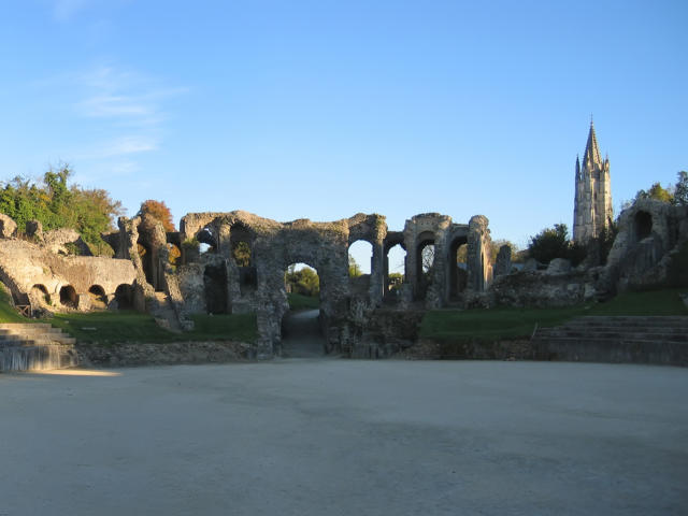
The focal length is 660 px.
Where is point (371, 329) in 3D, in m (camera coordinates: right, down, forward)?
(1.23, 3.21, 29.69)

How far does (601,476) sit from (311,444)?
3.84m

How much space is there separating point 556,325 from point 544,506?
65.7 ft

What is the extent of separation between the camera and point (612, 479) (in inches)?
284

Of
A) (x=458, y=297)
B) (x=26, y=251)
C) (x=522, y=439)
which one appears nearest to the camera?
(x=522, y=439)

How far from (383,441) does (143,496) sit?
12.1ft

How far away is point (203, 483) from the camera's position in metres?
7.31

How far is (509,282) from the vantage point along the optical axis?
34312mm

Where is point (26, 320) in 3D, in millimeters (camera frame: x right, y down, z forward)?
(-11933, 2362, 24812)

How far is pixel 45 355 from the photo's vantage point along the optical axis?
72.0 ft

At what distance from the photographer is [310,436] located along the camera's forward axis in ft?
32.1

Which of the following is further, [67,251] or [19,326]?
[67,251]

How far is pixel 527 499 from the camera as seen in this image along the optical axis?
6.61 meters

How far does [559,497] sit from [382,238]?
118ft

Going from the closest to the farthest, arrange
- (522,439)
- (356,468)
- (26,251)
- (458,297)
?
(356,468) < (522,439) < (26,251) < (458,297)

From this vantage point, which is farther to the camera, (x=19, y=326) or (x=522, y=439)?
(x=19, y=326)

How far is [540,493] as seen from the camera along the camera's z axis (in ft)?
22.2

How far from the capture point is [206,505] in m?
6.52

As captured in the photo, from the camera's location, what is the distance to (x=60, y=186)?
54.7 m

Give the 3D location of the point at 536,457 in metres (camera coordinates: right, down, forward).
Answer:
(2.43, 2.51, 8.32)

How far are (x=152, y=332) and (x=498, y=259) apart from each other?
27.2 m

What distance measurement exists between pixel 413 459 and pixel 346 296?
2786 cm

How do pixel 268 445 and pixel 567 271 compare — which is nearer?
pixel 268 445
